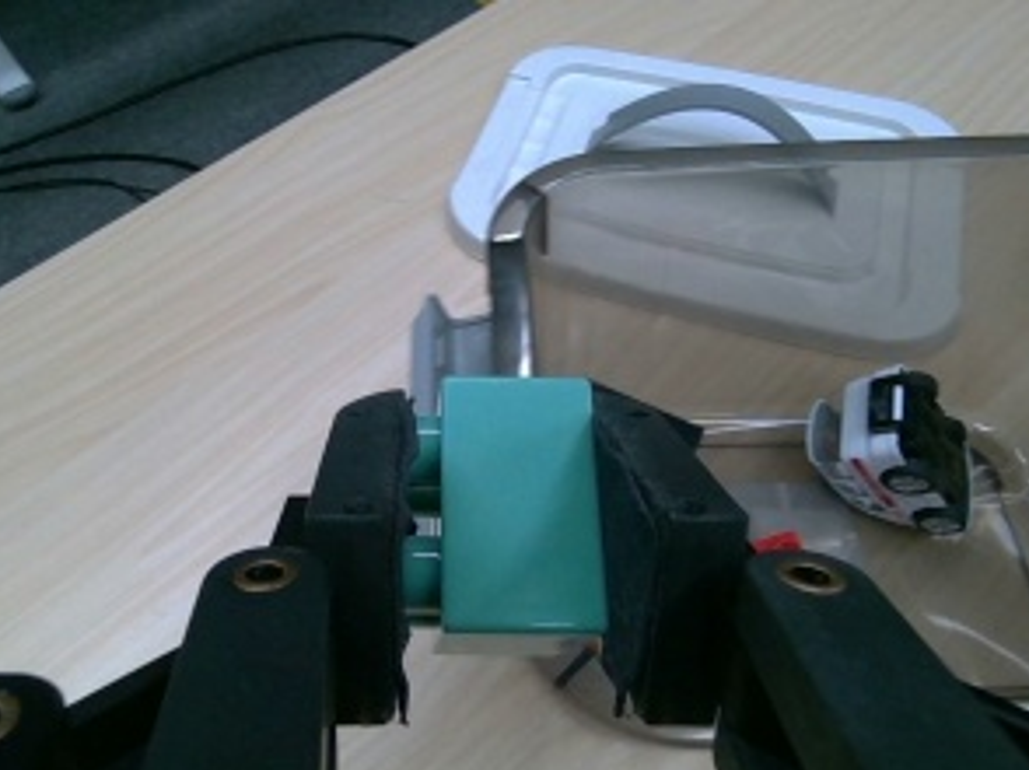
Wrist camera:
the small toy car span across (m): 0.06
depth reading for the small toy car (m): 0.25
